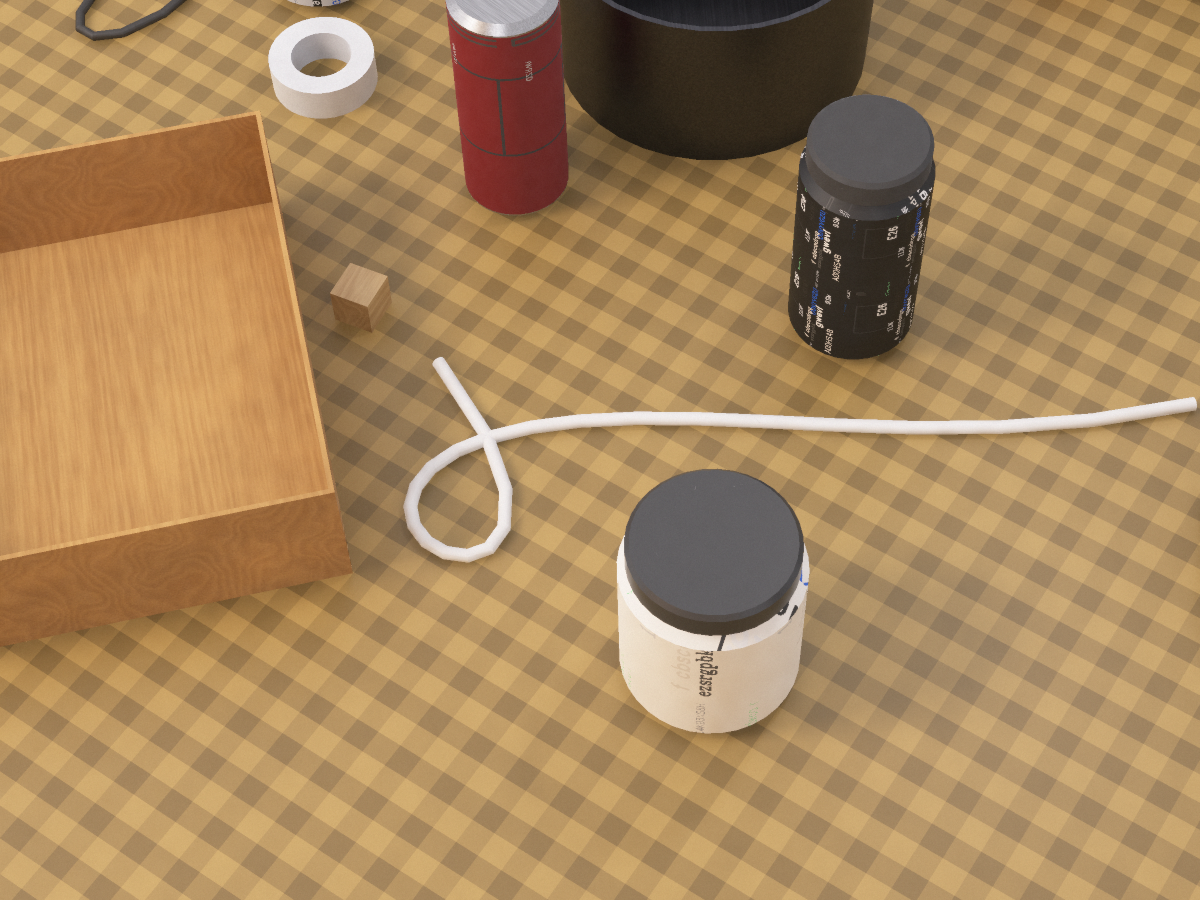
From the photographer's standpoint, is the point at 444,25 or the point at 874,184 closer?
the point at 874,184

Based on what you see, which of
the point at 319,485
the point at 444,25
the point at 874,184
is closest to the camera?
the point at 874,184

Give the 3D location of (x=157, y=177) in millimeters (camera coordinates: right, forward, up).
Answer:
(-219, 1077, 135)

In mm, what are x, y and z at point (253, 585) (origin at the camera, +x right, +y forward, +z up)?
(-156, 978, -61)

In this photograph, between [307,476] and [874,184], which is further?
[307,476]

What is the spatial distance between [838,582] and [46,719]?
35.5cm

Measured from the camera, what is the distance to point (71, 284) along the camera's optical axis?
42.63 inches

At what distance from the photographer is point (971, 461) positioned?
1.015 meters

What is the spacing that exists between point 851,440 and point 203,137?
347 mm

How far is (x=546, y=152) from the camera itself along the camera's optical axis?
1070 millimetres

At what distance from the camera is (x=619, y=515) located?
1.003m

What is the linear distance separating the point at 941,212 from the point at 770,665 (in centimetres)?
30.8

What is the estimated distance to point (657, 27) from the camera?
104.9cm

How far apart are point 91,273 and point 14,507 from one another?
5.50 inches

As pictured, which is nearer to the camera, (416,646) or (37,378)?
(416,646)

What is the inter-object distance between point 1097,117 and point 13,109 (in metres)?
0.571

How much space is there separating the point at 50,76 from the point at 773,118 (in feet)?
1.278

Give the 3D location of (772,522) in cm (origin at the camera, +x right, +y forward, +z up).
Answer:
(7.0, 88.2, -2.9)

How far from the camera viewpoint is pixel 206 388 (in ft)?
3.428

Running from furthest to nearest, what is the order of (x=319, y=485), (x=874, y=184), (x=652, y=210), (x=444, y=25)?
(x=444, y=25), (x=652, y=210), (x=319, y=485), (x=874, y=184)

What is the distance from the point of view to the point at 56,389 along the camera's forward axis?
3.433ft

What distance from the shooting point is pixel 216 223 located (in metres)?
1.103

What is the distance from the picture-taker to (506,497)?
100.2cm
